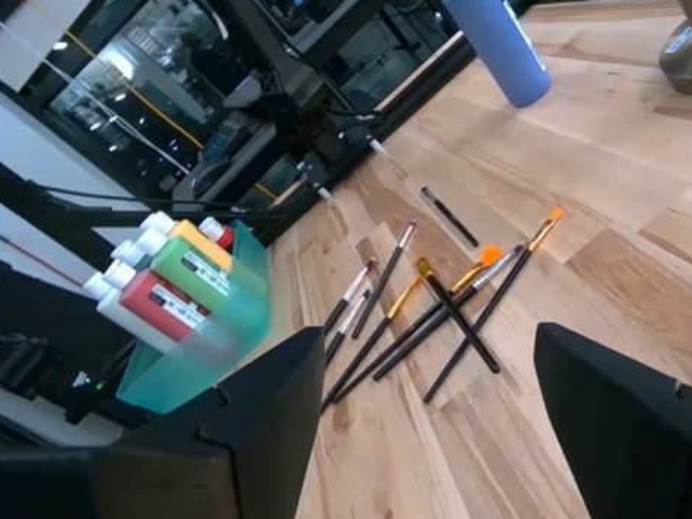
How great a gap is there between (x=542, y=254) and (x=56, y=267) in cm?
382.7

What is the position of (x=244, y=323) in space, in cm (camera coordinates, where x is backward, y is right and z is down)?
(-54.7, -11.2, 7.2)

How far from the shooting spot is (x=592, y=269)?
287 mm

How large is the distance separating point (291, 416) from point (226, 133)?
136.4 centimetres

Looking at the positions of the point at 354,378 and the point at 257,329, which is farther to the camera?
the point at 257,329

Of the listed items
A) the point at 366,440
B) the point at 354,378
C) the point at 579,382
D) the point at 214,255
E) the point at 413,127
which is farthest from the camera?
the point at 413,127

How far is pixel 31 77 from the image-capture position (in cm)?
351.0

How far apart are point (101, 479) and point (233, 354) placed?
54.2 centimetres

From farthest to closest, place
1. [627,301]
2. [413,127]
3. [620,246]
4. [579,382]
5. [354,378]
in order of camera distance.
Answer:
[413,127], [354,378], [620,246], [627,301], [579,382]

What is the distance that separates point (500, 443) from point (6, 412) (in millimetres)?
3073

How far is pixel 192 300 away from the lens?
0.552 metres

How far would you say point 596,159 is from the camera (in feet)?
1.155

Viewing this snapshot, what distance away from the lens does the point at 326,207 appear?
2.340 ft

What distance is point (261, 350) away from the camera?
546 millimetres

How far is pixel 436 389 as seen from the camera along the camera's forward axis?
0.315m

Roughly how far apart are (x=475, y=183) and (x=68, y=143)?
384.0 centimetres

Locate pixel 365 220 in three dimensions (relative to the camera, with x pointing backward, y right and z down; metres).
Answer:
(-0.582, 0.025, -0.047)

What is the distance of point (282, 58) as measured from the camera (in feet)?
2.117

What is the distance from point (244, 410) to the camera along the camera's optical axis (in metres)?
0.068

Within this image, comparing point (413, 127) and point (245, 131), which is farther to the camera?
point (245, 131)

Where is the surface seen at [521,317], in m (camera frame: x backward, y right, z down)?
(-0.303, 0.115, 0.038)

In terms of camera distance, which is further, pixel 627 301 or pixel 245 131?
pixel 245 131

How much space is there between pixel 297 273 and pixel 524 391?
396 millimetres
